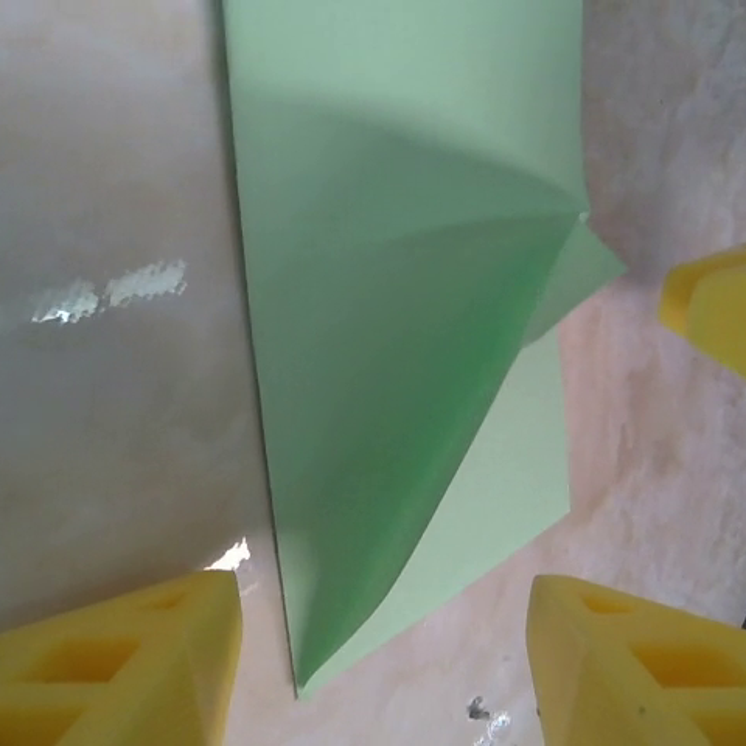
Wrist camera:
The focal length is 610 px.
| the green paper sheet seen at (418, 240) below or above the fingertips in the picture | above |
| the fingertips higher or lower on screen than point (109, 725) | higher |
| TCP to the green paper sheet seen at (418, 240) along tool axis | 0.06 m |
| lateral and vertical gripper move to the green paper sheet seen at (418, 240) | 0.01 m right, 0.04 m up |
